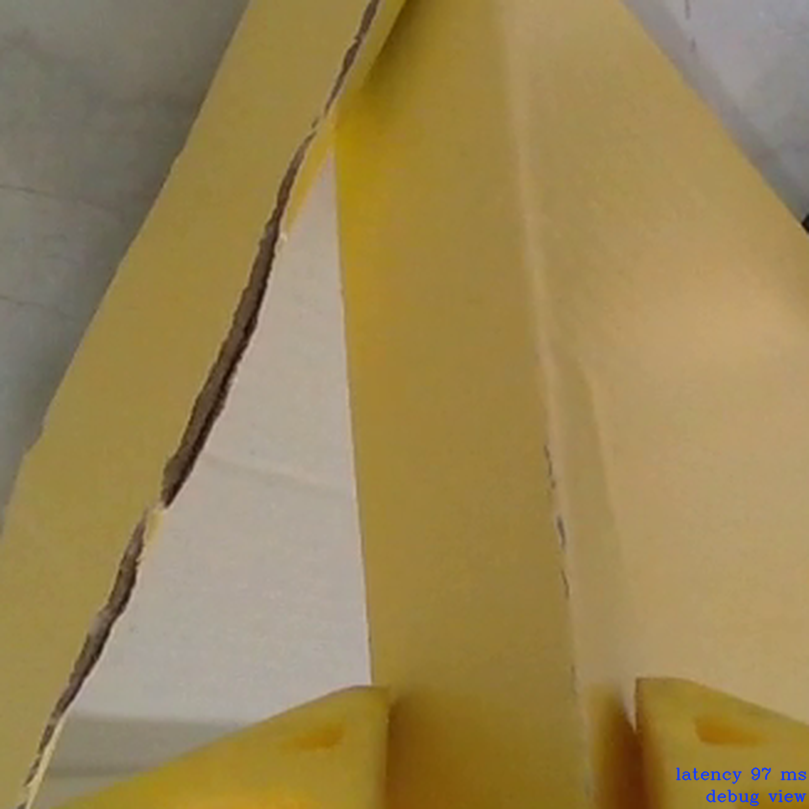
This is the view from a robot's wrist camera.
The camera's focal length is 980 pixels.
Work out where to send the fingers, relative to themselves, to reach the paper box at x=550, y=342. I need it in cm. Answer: right 0 cm / up 3 cm / forward 2 cm
